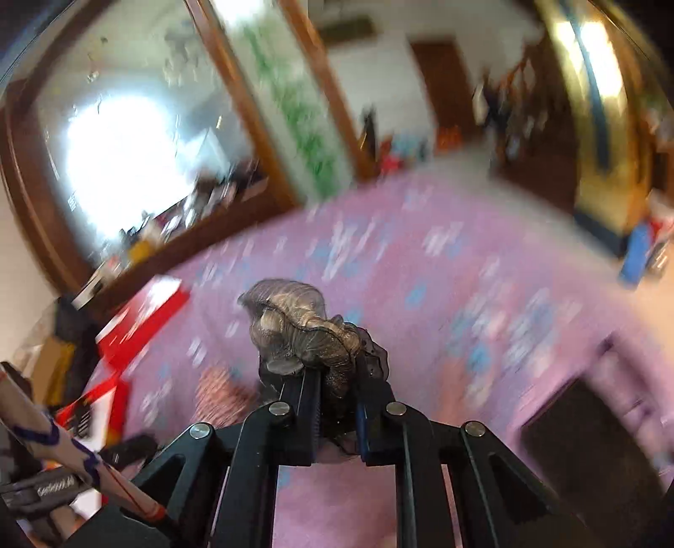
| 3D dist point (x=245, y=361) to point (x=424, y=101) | 4.497 m |
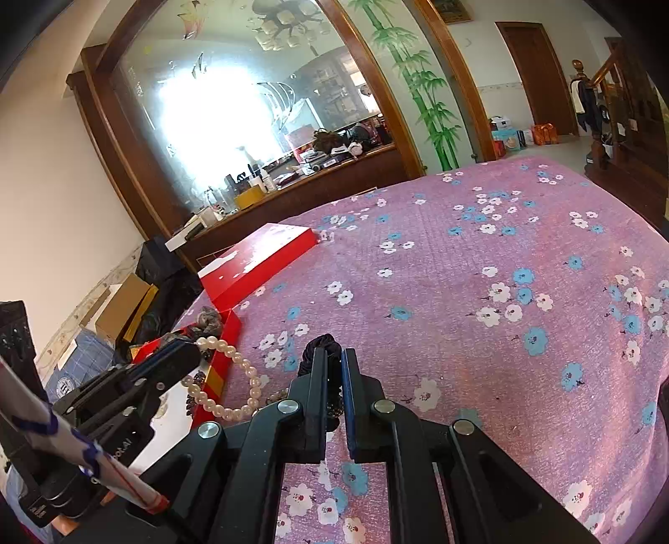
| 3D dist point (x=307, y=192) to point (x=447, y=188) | 0.464 m |
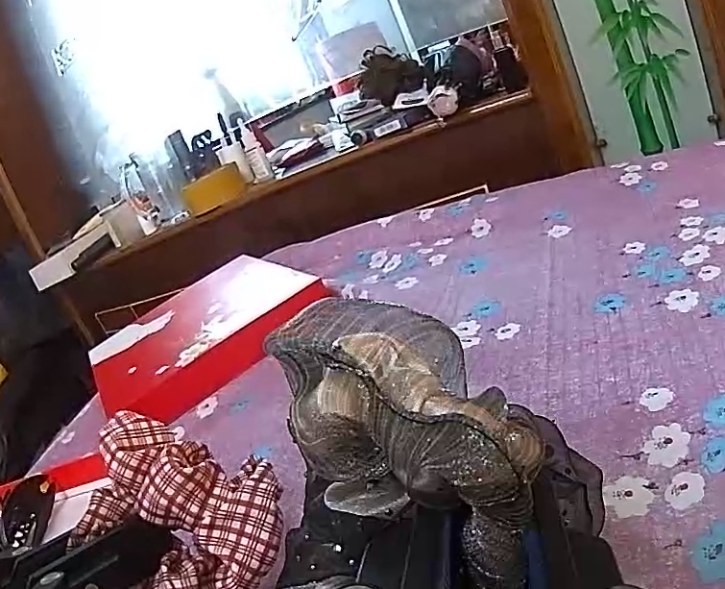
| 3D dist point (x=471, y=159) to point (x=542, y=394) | 0.541 m |
